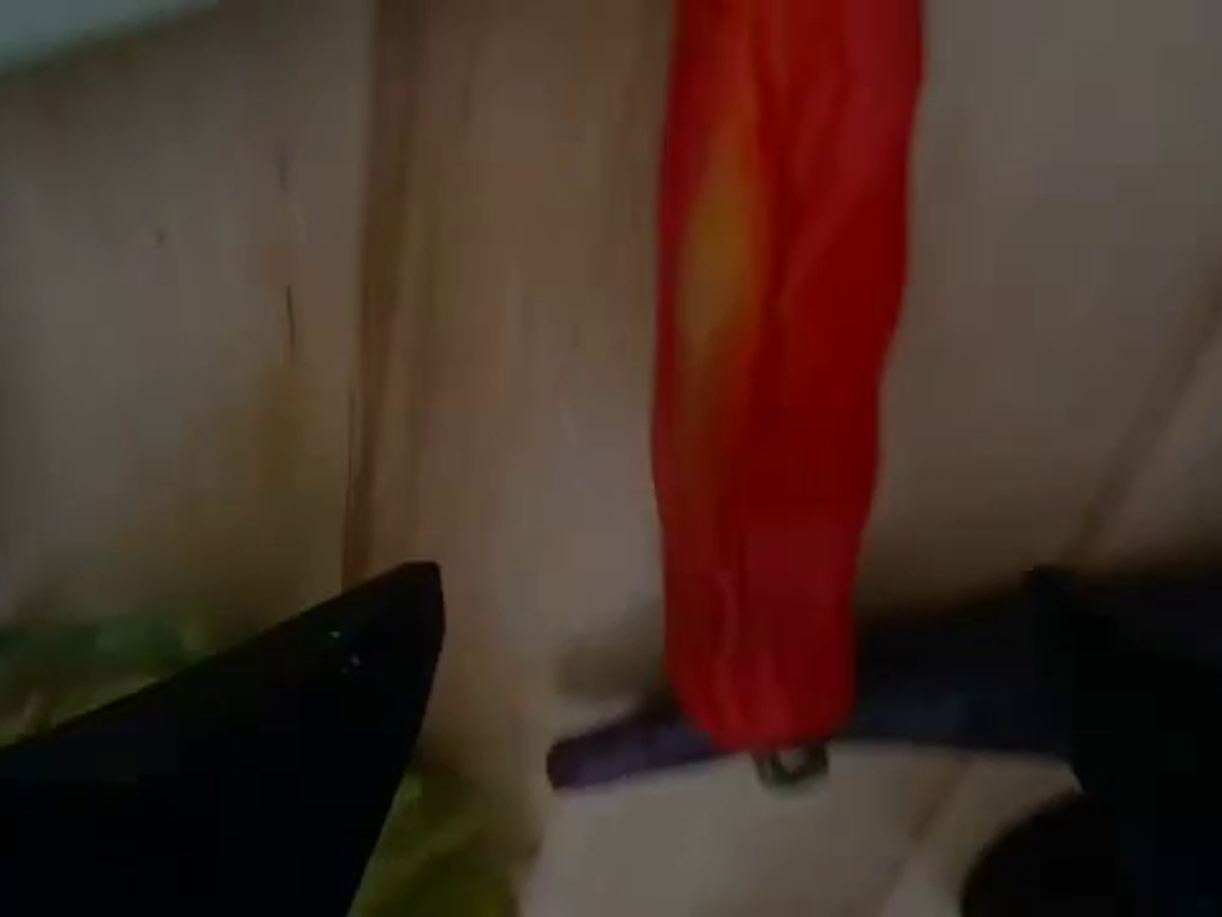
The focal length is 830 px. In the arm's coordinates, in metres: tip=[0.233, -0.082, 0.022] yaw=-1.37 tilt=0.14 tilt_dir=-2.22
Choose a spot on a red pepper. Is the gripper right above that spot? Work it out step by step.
Red pepper: pixel (780, 383)
Spot straight below the gripper: (738, 573)
Error right in the image ≈ 0.004 m
Error up in the image ≈ 0.029 m
Image right, in the arm's axes = (cos(yaw), sin(yaw)) = (cos(-1.37), sin(-1.37)) = (0.199, -0.980)
Image up, in the arm's axes = (-sin(yaw), cos(yaw)) = (0.980, 0.199)
Move = error right * image right + error up * image up = 0.004 * (0.199, -0.980) + 0.029 * (0.980, 0.199) = (0.029, 0.002) m
New position = tip + move = (0.233, -0.082) + (0.029, 0.002) = (0.262, -0.080) m
Length of the move = sqrt(0.029^2 + 0.002^2) = 0.029 m
Lined up (within 0.02 m)? 0.029 >= 0.02, so no
